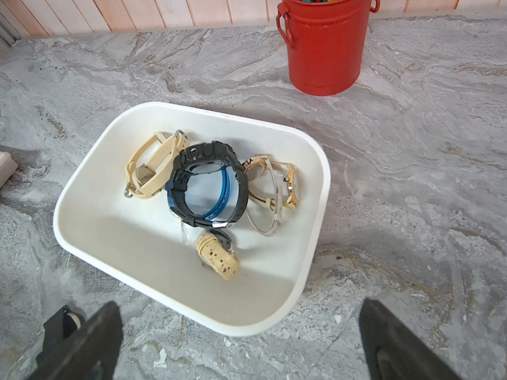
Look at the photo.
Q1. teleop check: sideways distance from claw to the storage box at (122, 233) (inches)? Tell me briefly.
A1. 5.4 in to the left.

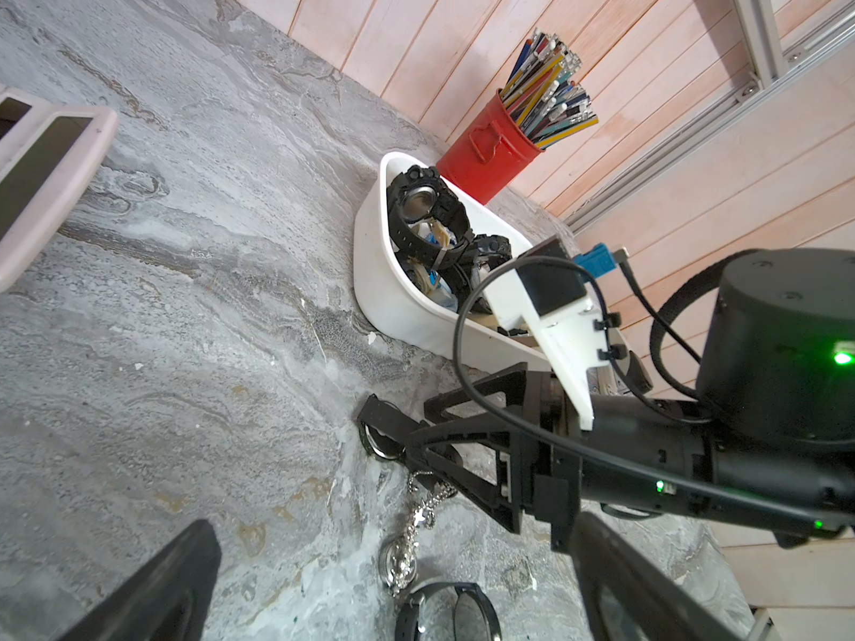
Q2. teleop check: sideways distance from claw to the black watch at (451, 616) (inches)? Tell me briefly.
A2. 1.4 in to the right.

